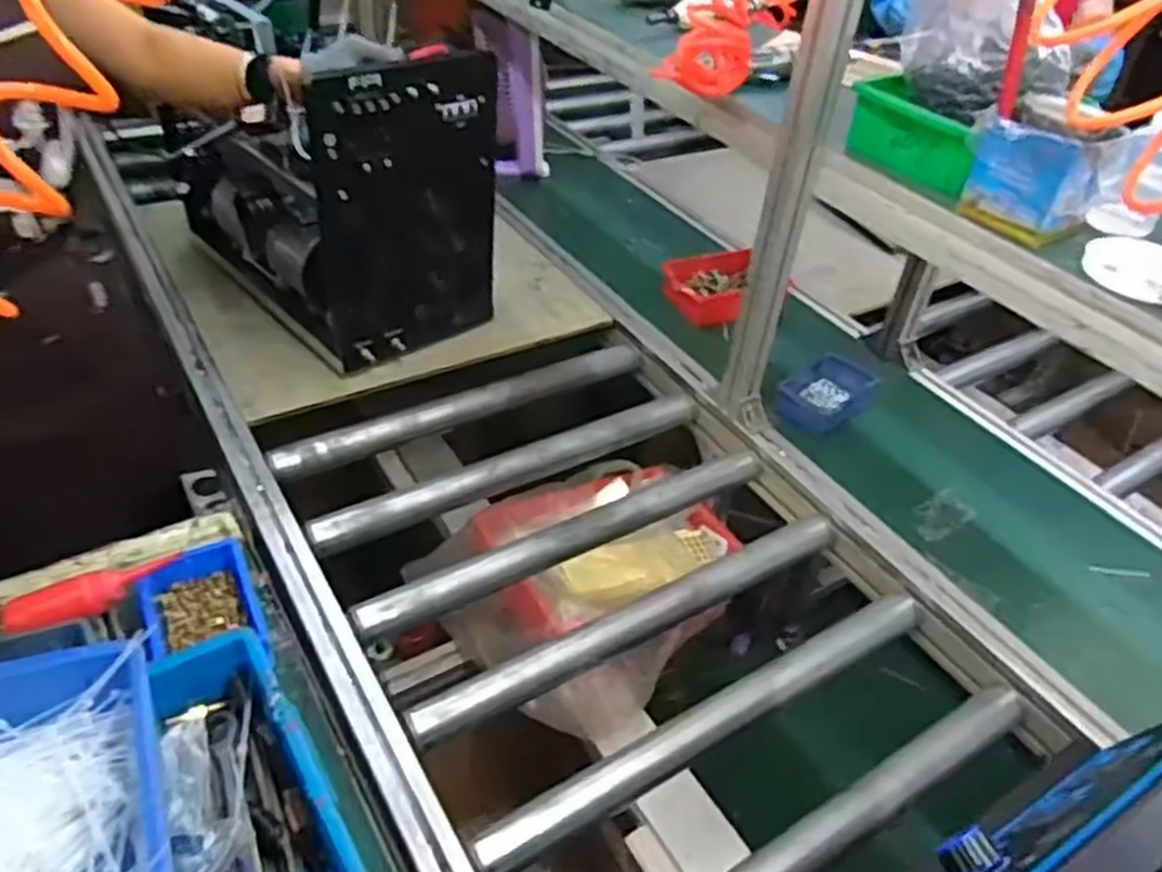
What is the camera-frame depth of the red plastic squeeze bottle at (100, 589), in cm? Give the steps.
Edge pixels: (6, 602), (174, 559)
Actual size parallel to the image plane ≈ 16.8 cm
Size in the image = √((174 − 6)² + (602 − 559)²) = 173 px
Focal length ≈ 830 px
Distance from the camera = focal length × actual size ÷ size in the image = 830 × 16.8 ÷ 173 = 80.6 cm
